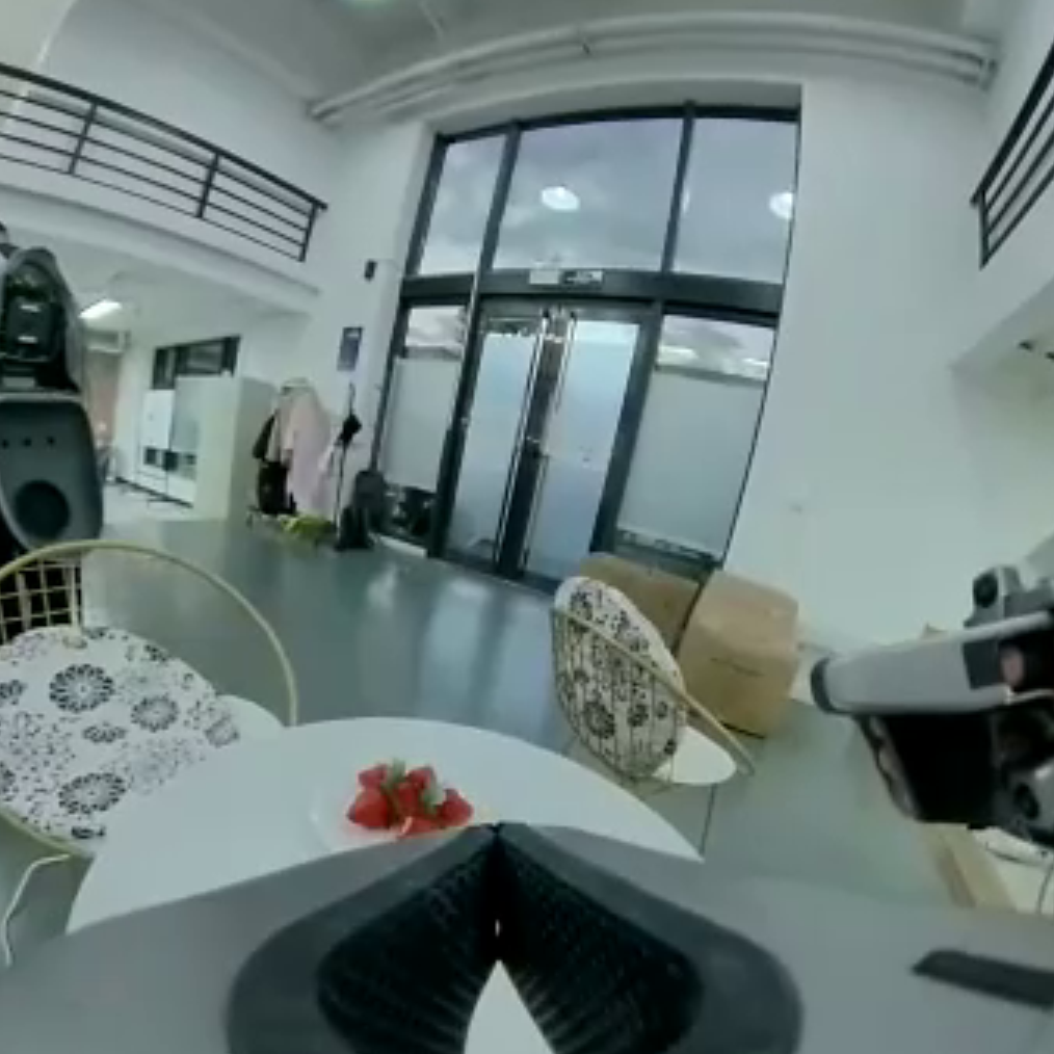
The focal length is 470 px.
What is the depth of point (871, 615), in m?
2.630
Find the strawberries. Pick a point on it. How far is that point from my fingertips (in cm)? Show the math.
Where the fingertips would meet: at (520, 814), depth ≈ 11.0 cm
Strawberries: at (410, 806), depth ≈ 36.7 cm
Ahead = object depth − fingertip depth = 36.7 − 11.0 = 25.7 cm
Right of the fingertips ≈ -7.2 cm
Down from the fingertips ≈ 11.9 cm
Straight-line distance = √(ahead² + right² + down²) = √(25.7² + (-7.2)² + 11.9²) = 29.2 cm
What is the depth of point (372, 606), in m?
3.197
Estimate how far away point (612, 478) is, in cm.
363.8
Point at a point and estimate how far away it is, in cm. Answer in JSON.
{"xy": [488, 849], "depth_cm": 9.8}
